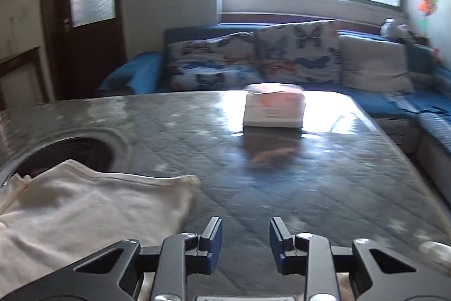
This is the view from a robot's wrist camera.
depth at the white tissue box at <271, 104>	18.5 inches.
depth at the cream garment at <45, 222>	10.8 inches.
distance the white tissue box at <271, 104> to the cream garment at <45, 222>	16.3 inches.
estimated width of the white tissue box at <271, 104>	4.2 inches.
